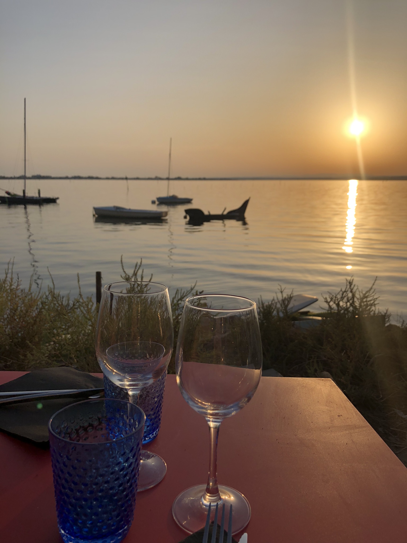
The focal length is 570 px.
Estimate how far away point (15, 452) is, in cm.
60.6
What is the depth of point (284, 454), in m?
0.607
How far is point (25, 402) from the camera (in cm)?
61.7
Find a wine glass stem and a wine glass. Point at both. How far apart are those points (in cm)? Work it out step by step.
Wine glass stem: at (212, 473), depth ~ 59.4 cm
Wine glass: at (216, 389), depth ~ 59.3 cm
Difference across the image ~ 8.8 cm
Depth difference = 59.4 - 59.3 = 0.1 cm
Total distance = sqrt(difference across the image**2 + depth difference**2) = sqrt(8.8**2 + 0.1**2) = 8.8 cm
